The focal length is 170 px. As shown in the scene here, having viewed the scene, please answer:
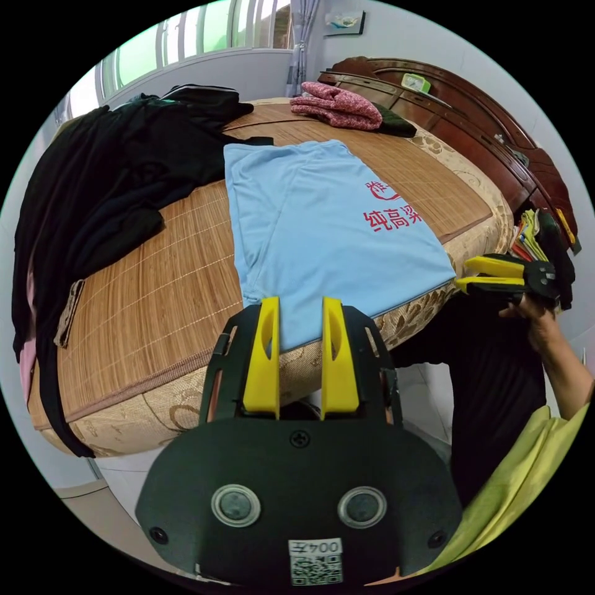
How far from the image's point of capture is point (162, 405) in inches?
6.38

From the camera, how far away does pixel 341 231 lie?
0.250 meters

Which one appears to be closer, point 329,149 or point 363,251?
point 363,251

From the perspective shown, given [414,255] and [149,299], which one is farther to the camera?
[414,255]

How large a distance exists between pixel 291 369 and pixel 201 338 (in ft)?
0.390

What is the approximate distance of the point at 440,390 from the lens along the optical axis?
0.830m

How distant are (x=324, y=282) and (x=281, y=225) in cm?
10.9

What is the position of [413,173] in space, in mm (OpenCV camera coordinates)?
(400, -452, 430)

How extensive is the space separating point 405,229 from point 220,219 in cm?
34.3

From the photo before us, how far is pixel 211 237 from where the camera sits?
25.9 cm

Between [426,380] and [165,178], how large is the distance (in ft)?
4.746

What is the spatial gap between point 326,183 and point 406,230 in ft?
0.600

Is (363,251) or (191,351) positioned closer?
(191,351)

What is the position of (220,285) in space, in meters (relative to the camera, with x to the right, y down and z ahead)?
(-0.108, -0.024, 0.226)

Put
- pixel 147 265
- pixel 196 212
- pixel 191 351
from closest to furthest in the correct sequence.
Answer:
1. pixel 191 351
2. pixel 147 265
3. pixel 196 212

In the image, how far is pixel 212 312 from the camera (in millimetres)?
210

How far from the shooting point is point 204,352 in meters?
0.189

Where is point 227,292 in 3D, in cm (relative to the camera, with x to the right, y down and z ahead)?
(-9.5, -1.4, 22.3)

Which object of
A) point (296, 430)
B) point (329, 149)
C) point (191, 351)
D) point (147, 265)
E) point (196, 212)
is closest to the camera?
point (296, 430)

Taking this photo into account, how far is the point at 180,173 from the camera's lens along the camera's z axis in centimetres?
27.9

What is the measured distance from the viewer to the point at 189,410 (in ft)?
0.563

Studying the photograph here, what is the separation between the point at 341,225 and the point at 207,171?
35.6cm

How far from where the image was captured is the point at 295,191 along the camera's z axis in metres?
0.283
